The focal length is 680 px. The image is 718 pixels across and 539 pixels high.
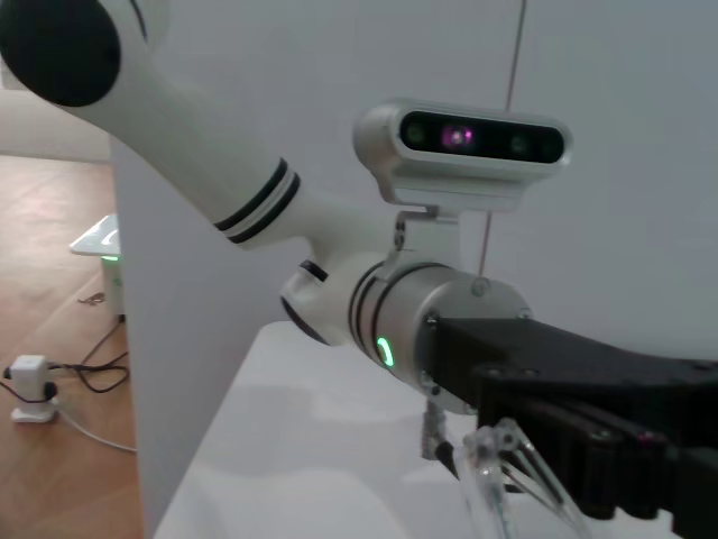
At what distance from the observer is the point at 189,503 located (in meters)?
0.462

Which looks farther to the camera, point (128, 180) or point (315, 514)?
point (128, 180)

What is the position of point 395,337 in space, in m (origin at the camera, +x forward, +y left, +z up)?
(0.314, -0.013, -0.030)

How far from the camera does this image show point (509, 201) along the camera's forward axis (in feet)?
1.115

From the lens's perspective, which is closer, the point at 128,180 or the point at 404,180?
the point at 404,180

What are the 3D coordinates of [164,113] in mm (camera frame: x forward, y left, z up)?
(351, 104, 81)

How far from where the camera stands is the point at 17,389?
4.873 ft

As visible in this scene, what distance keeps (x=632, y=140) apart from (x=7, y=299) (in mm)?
1869

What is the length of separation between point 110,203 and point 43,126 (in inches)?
40.22

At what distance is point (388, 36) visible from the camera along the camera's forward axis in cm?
59.5

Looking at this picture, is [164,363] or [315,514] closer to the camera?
[315,514]

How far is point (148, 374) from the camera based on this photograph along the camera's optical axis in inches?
30.03

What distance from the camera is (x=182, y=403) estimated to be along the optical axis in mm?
772

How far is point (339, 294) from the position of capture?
0.367 meters

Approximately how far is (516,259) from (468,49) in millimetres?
204

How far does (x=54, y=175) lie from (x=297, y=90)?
104.68 inches

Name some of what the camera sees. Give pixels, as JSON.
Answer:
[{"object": "clear glasses", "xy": [502, 473]}]

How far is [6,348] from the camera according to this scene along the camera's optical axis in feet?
5.734
